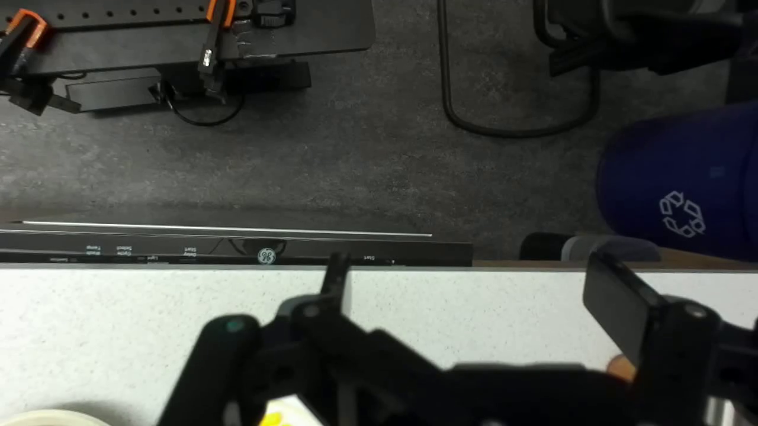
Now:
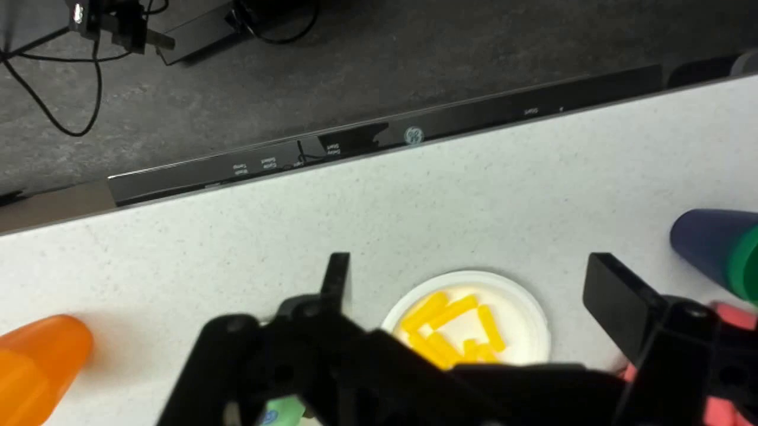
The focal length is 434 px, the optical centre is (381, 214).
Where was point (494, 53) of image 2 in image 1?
[389, 183]
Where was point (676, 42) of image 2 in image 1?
[532, 213]
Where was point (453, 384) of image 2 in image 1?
on the gripper
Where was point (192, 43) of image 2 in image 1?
[106, 101]
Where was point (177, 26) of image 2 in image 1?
[97, 81]
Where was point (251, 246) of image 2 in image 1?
[76, 328]
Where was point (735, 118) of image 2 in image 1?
[511, 299]
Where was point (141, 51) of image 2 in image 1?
[39, 112]
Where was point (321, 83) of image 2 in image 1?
[227, 168]
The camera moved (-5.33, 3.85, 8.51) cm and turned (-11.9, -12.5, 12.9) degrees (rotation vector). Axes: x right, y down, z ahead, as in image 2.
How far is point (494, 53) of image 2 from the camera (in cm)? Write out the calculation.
Match in image 1: (389, 183)
Lens distortion: small
Corrected for the turn = (389, 183) rotated by (11.9, 12.5, -12.9) degrees = (469, 76)
Shift in x = 469 - 494 = -25 px
Pixels from centre = 469 - 381 = 88 px
Depth = (focal length * move right - pixels from centre * move ahead) / shift = (434 * (-5.33) - 88 * 8.51) / (-25) = (-2313.22 - 748.88) / (-25) = -3062.1 / (-25) = 122.5 cm
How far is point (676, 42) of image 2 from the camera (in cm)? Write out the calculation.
Match in image 1: (532, 213)
Lens distortion: small
Corrected for the turn = (532, 213) rotated by (11.9, 12.5, -12.9) degrees = (640, 66)
Shift in x = 640 - 676 = -36 px
Pixels from centre = 640 - 381 = 259 px
Depth = (focal length * move right - pixels from centre * move ahead) / shift = (434 * (-5.33) - 259 * 8.51) / (-36) = (-2313.22 - 2204.09) / (-36) = -4517.31 / (-36) = 125.5 cm
